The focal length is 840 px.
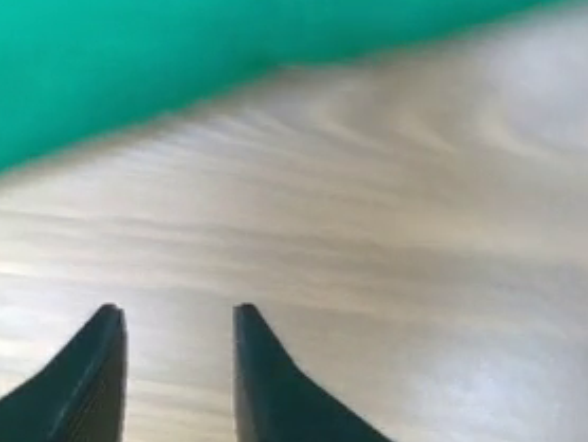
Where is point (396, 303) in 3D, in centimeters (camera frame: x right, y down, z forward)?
(2.8, 2.3, 24.1)

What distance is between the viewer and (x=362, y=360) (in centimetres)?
24.5

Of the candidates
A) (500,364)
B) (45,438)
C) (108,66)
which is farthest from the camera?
(500,364)

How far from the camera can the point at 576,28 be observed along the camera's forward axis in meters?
0.221

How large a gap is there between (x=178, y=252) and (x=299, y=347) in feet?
0.149

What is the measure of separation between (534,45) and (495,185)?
3.8cm

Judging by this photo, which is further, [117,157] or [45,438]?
[117,157]

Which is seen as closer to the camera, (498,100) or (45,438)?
(45,438)

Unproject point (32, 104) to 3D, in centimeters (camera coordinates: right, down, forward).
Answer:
(-6.8, -3.0, 21.2)

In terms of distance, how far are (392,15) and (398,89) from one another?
0.090 ft

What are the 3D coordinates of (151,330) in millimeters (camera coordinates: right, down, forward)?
(-44, 34, 254)

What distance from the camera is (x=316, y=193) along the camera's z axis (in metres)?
0.239

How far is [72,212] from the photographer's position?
0.252 meters

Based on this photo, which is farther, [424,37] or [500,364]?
[500,364]

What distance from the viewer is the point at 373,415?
24.8 centimetres

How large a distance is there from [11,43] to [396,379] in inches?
5.54

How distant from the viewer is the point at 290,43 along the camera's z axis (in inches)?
8.29

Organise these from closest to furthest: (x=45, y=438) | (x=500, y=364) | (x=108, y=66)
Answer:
1. (x=45, y=438)
2. (x=108, y=66)
3. (x=500, y=364)

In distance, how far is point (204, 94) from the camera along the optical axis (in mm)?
226

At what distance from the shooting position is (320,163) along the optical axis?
0.237m

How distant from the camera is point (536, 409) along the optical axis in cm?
24.0

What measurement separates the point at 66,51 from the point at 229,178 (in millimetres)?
61
